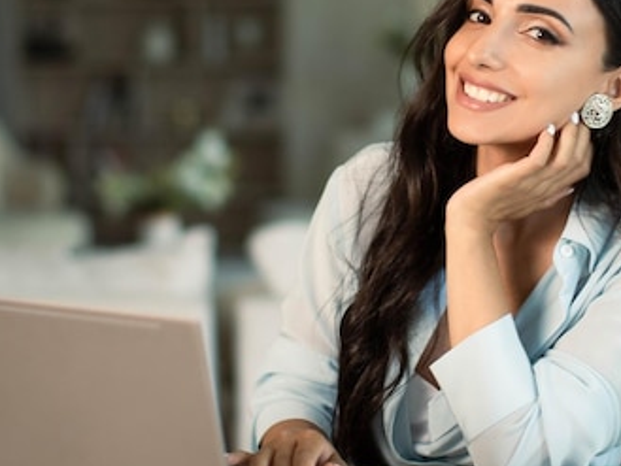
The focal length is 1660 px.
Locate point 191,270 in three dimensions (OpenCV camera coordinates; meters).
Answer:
(-0.25, 0.08, 3.47)

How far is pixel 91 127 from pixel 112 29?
2.11 ft

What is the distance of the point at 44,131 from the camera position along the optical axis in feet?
34.0

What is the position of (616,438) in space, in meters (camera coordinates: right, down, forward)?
(0.30, 0.20, 1.62)

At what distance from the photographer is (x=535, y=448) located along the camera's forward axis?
59.4 inches

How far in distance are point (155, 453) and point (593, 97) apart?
30.6 inches

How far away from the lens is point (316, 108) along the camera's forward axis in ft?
33.0

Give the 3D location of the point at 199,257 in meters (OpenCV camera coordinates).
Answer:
(-0.24, 0.05, 3.51)

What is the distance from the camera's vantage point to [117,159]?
10.2 meters

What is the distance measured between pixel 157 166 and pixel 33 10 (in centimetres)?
122

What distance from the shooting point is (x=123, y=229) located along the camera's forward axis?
10241 mm

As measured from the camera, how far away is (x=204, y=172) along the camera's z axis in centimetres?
673

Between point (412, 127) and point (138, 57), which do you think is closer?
point (412, 127)

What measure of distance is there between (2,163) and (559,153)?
296 inches

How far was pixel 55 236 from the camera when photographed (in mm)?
8023

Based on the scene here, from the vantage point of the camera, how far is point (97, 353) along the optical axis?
1.15 metres

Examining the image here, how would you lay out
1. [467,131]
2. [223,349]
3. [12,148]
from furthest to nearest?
[12,148]
[223,349]
[467,131]

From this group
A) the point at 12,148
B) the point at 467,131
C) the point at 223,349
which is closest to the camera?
the point at 467,131

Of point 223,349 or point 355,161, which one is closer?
point 355,161

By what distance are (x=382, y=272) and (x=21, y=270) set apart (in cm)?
178

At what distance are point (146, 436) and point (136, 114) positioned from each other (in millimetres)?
9219

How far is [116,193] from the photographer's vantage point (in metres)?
6.72
